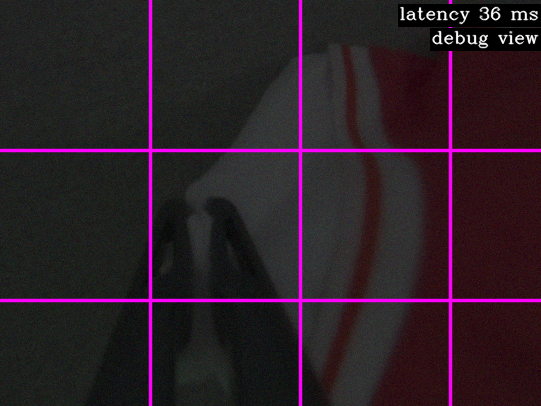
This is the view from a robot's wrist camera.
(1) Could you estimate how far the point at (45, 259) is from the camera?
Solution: About 0.16 m
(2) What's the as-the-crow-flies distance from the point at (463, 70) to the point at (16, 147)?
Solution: About 0.17 m
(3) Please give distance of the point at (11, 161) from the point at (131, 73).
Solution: About 0.06 m
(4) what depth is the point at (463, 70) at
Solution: About 0.17 m
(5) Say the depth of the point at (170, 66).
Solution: About 0.17 m
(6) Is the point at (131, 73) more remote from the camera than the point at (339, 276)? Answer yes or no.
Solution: Yes
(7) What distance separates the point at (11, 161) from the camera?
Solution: About 0.16 m
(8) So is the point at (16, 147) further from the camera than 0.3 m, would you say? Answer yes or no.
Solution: No
